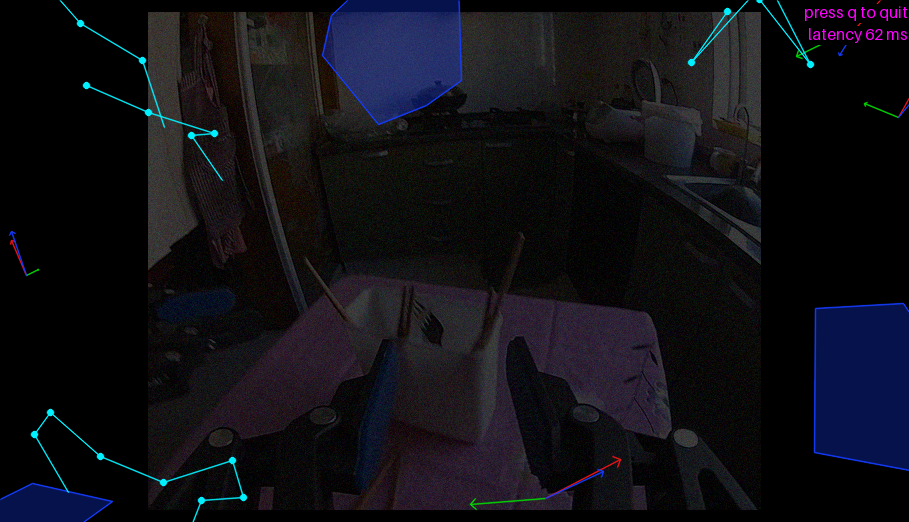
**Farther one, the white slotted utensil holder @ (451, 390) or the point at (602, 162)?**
Looks like the point at (602, 162).

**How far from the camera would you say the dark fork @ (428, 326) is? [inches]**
That's 13.3 inches.

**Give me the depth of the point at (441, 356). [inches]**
Around 10.9 inches.

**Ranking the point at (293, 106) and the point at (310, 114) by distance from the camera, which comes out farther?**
I think the point at (310, 114).

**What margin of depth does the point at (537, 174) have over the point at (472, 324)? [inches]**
58.6 inches farther.

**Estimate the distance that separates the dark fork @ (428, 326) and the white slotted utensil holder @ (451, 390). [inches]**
Somewhere around 2.7 inches.

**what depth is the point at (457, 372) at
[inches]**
It's about 11.1 inches away.

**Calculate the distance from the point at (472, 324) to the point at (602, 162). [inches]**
Estimated: 42.4 inches.

